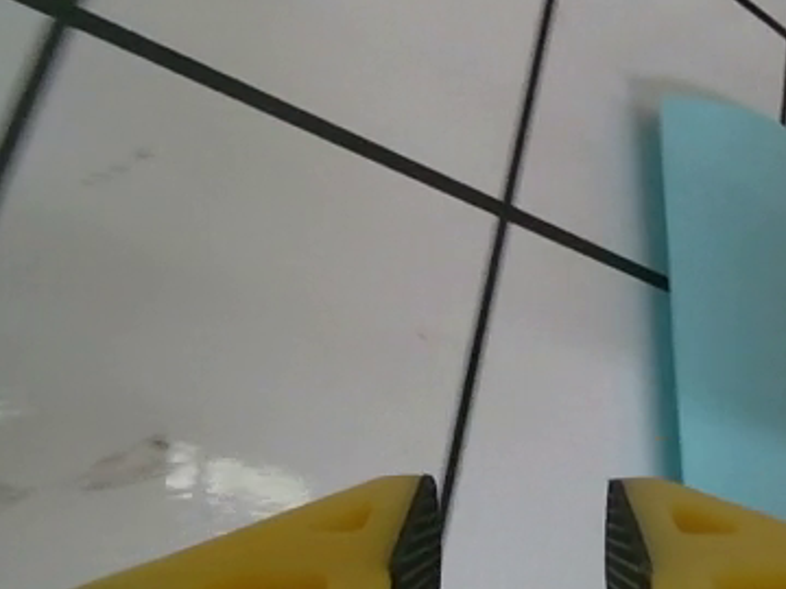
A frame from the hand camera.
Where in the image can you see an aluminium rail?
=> I can't answer that: there isn't an aluminium rail in the photo.
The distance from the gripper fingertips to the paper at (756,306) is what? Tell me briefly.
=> The fingertips are 17.7 cm from the paper at (756,306).
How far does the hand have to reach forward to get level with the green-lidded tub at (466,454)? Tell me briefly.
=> I can't find the green-lidded tub in this picture.
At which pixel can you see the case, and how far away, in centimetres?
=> I can't find the case in this picture.
